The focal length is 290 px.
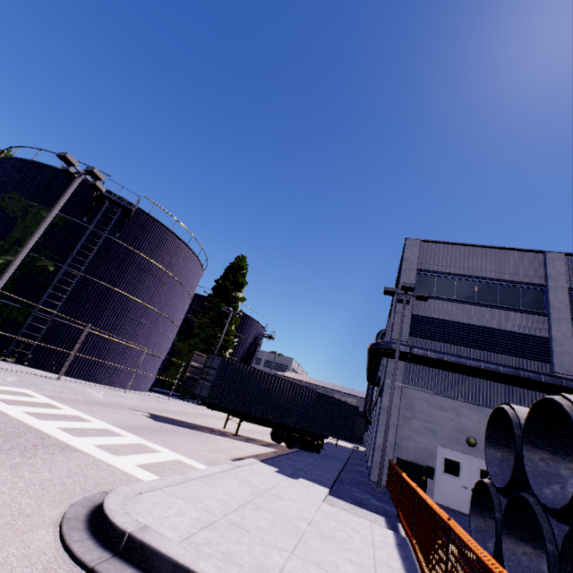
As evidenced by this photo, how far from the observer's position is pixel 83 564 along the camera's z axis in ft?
10.3

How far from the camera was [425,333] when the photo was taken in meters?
17.3

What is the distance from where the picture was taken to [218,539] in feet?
13.3

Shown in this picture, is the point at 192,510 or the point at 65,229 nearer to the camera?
the point at 192,510

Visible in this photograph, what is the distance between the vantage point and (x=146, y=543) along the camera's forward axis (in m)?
3.43

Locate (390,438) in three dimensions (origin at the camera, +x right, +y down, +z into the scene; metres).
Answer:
(5.53, 8.04, 15.18)

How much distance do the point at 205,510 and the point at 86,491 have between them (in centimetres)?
203

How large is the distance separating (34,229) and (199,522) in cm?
2104

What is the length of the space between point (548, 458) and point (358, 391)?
67.1 m

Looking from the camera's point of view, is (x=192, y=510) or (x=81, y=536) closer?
(x=81, y=536)

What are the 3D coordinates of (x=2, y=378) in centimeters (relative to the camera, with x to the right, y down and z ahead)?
(-1129, 365, 1138)

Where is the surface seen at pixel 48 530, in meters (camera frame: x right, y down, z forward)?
(-2.95, 3.03, 3.56)

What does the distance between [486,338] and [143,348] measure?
2329cm

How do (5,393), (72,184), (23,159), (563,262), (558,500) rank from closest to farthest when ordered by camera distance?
(558,500), (5,393), (72,184), (563,262), (23,159)

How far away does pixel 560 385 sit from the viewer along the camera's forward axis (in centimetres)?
1350

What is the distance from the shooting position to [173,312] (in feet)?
81.6

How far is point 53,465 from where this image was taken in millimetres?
5387

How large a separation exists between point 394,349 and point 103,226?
2054 centimetres

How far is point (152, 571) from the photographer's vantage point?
329 centimetres

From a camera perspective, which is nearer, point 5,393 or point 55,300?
point 5,393

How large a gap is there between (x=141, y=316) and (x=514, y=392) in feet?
78.7

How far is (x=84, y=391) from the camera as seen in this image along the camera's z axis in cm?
1437

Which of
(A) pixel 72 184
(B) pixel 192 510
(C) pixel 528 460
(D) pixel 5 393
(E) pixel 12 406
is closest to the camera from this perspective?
(B) pixel 192 510
